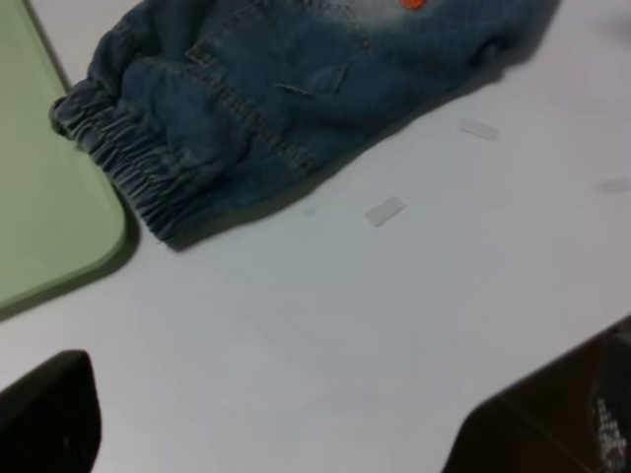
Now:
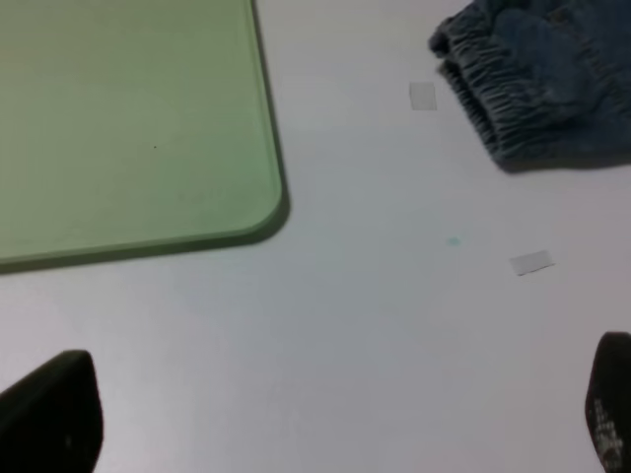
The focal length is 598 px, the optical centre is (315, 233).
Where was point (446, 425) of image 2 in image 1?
[347, 387]
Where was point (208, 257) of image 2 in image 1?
[66, 304]
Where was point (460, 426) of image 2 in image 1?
[361, 383]
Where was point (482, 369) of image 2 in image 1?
[367, 323]
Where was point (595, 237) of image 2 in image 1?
[434, 172]
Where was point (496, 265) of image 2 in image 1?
[354, 224]
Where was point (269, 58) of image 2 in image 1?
[75, 83]
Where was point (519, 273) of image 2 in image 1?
[376, 225]
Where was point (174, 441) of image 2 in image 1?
out of view
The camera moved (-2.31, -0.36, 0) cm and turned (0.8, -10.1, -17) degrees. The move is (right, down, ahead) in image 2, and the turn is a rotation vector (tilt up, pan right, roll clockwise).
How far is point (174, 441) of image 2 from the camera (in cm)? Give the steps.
Match in image 1: out of view, so can't triangulate
Estimated depth ≈ 33.6 cm
